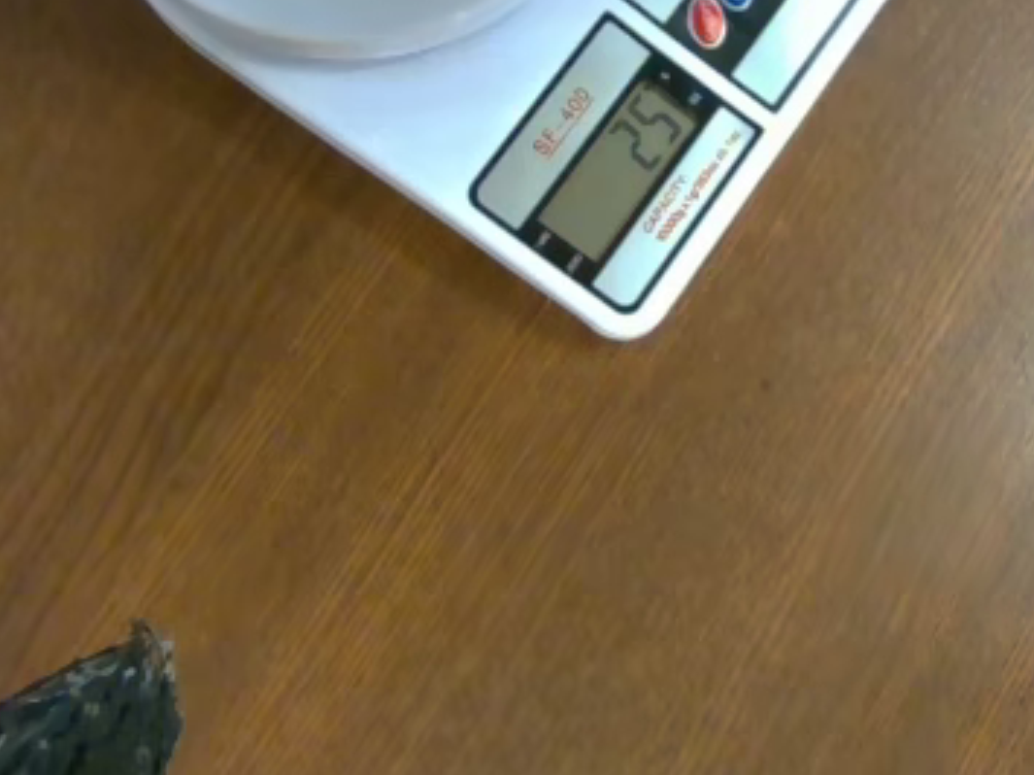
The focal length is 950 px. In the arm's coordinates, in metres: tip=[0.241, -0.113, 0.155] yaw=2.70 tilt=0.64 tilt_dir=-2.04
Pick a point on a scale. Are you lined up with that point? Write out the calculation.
Scale: pixel (560, 48)
Spot straight below the gripper: (609, 604)
Offset right in the image ≈ -0.016 m
Offset up in the image ≈ 0.153 m
Image right, in the arm's axes = (cos(yaw), sin(yaw)) = (cos(2.70), sin(2.70)) = (-0.904, 0.427)
Image up, in the arm's axes = (-sin(yaw), cos(yaw)) = (-0.427, -0.904)
Move = offset right * image right + offset up * image up = -0.016 * (-0.904, 0.427) + 0.153 * (-0.427, -0.904) = (-0.051, -0.145) m
Target = tip + move = (0.241, -0.113) + (-0.051, -0.145) = (0.190, -0.258) m
Distance to move = sqrt((-0.051)^2 + (-0.145)^2) = 0.154 m
Lined up (within 0.02 m)? 0.154 >= 0.02, so no
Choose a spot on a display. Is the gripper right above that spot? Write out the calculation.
Display: pixel (650, 126)
Spot straight below the gripper: (609, 604)
Offset right in the image ≈ 0.009 m
Offset up in the image ≈ 0.133 m
Image right, in the arm's axes = (cos(yaw), sin(yaw)) = (cos(2.70), sin(2.70)) = (-0.904, 0.427)
Image up, in the arm's axes = (-sin(yaw), cos(yaw)) = (-0.427, -0.904)
Move = offset right * image right + offset up * image up = 0.009 * (-0.904, 0.427) + 0.133 * (-0.427, -0.904) = (-0.065, -0.116) m
Target = tip + move = (0.241, -0.113) + (-0.065, -0.116) = (0.176, -0.229) m
Distance to move = sqrt((-0.065)^2 + (-0.116)^2) = 0.133 m
Lined up (within 0.02 m)? 0.133 >= 0.02, so no
